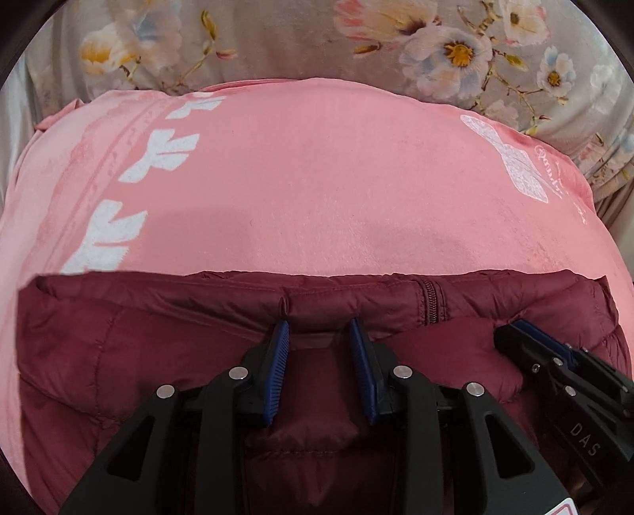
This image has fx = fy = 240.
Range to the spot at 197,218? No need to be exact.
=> 19 centimeters
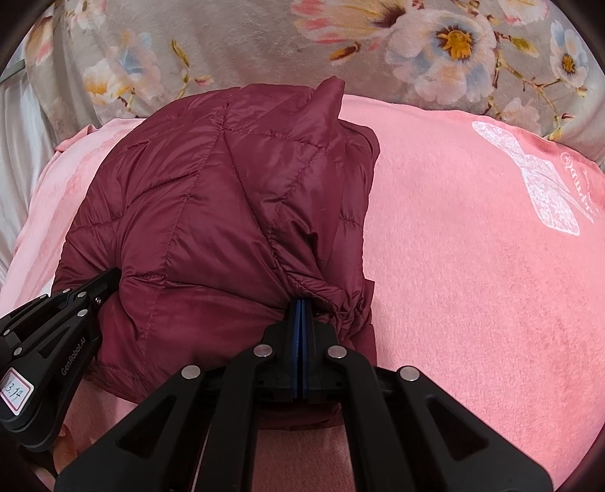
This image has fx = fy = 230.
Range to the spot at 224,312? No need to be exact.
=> 10 centimeters
